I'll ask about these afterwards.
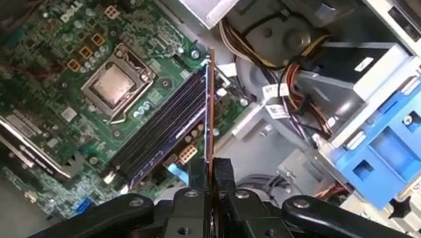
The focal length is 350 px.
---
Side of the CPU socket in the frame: left.
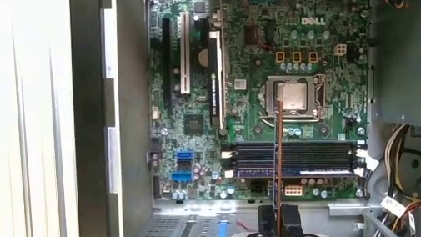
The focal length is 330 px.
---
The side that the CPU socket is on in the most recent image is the right.
